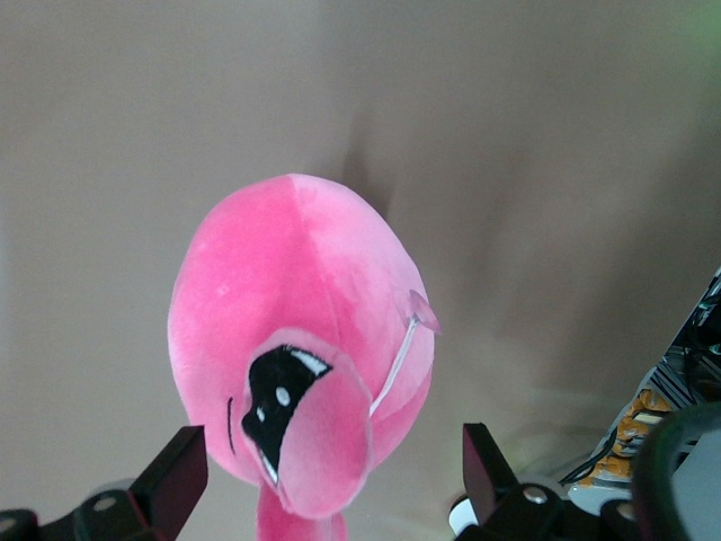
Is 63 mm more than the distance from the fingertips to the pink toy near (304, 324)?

Yes

